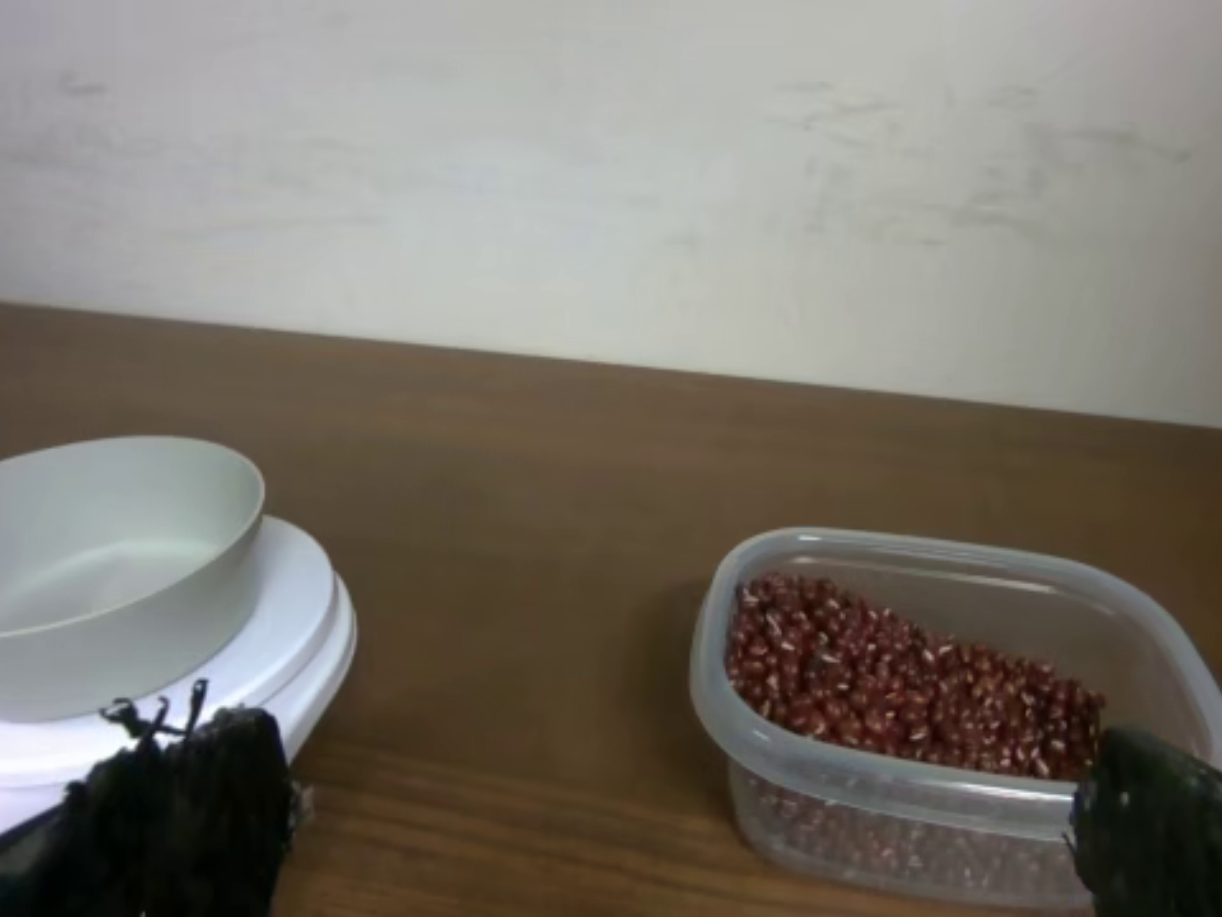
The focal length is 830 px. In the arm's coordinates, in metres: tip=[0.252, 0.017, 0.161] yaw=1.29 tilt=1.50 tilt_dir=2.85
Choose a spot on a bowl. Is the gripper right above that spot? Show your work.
Bowl: at (72, 587)
Going straight down, the gripper lands: below the image
Gap right in the image ≈ -0.235 m
Gap up in the image ≈ 0.185 m
Image right, in the arm's axes = (cos(yaw), sin(yaw)) = (cos(1.29), sin(1.29)) = (0.277, 0.961)
Image up, in the arm's axes = (-sin(yaw), cos(yaw)) = (-0.961, 0.277)
Move = gap right × image right + gap up × image up = -0.235 × (0.277, 0.961) + 0.185 × (-0.961, 0.277) = (-0.243, -0.175) m
Goal = tip + move = (0.252, 0.017) + (-0.243, -0.175) = (0.009, -0.158) m
Length of the move = √((-0.243)² + (-0.175)²) = 0.299 m
Lined up (within 0.02 m)? 0.299 ≥ 0.02, so no
